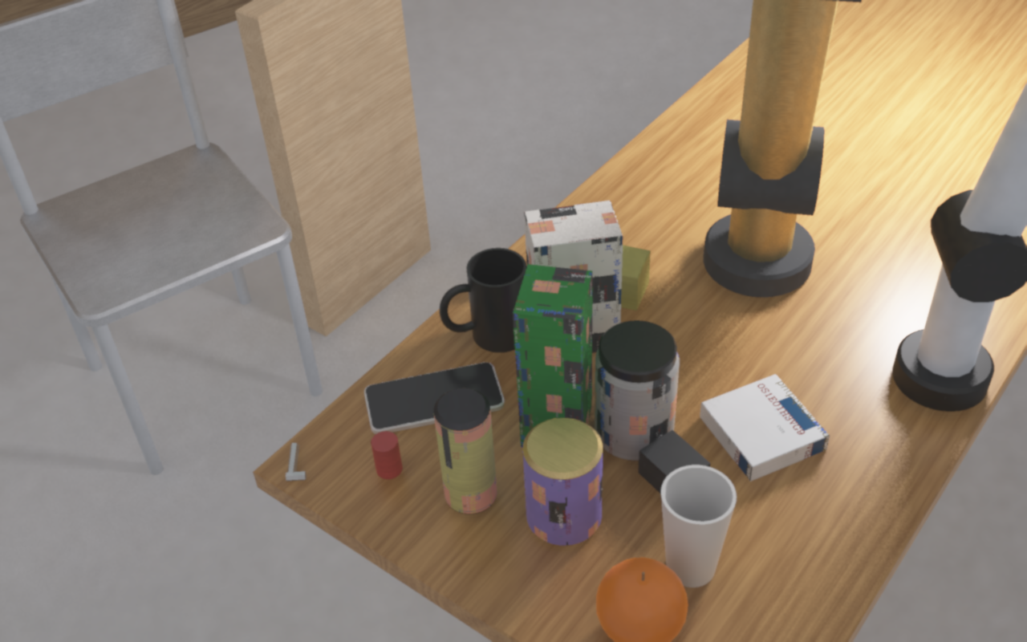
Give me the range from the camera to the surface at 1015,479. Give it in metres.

2.33 metres

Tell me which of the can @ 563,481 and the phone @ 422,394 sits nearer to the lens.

The can

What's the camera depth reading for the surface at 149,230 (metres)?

2.30 metres

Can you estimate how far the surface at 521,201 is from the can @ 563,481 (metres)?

2.08 metres

